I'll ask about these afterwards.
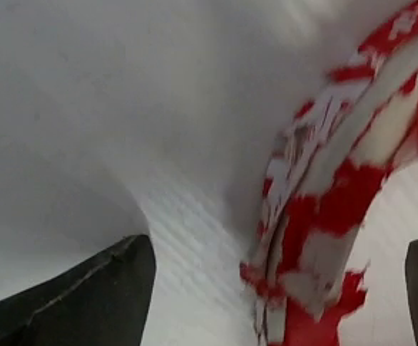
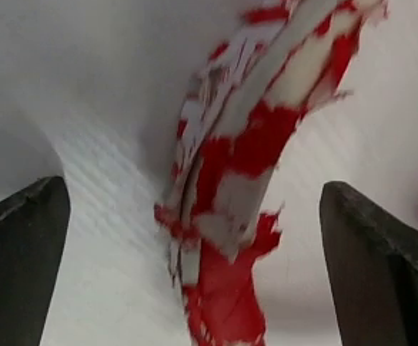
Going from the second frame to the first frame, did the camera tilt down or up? Up.
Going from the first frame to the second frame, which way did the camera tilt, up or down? Down.
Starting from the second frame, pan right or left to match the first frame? Left.
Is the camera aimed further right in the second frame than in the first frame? Yes.
